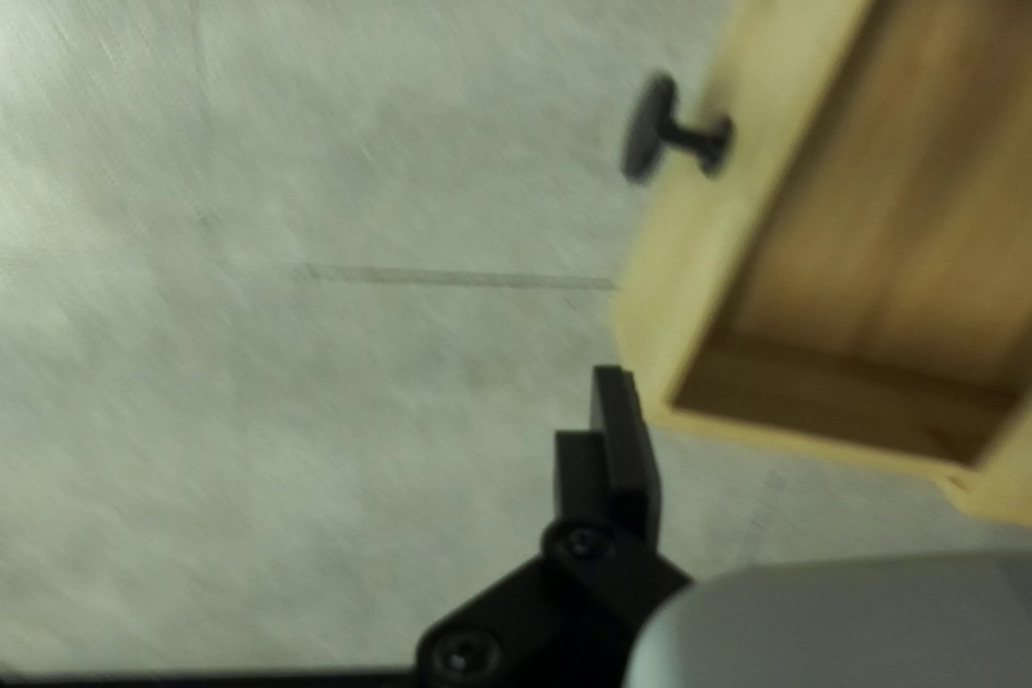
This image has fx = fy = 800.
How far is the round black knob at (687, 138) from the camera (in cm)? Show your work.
Real size ≈ 2.8 cm
Edge pixels: (632, 123), (727, 150)
Size in pixels = √((727 - 632)² + (150 - 123)²) = 99 px
Depth = focal length · real size / size in pixels = 800 · 2.8 / 99 = 22.6 cm
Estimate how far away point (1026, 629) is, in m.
0.07
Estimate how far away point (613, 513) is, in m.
0.11
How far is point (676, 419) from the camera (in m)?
0.24
